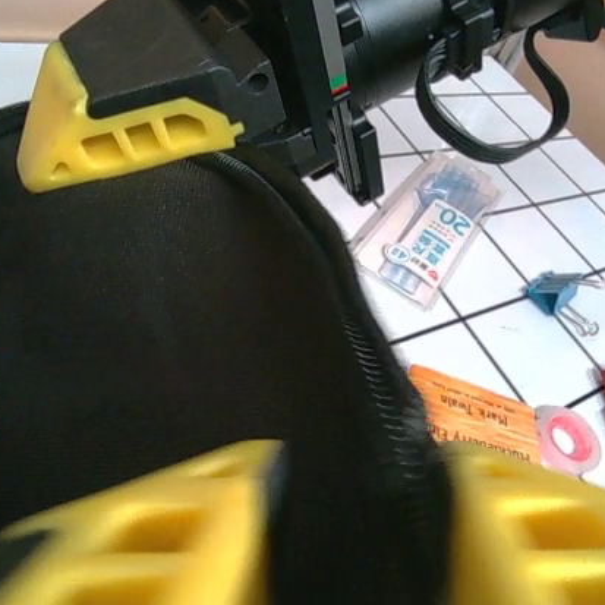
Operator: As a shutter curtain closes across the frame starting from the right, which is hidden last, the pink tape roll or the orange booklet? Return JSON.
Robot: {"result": "the orange booklet"}
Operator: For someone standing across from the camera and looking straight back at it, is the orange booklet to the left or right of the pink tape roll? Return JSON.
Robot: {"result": "right"}
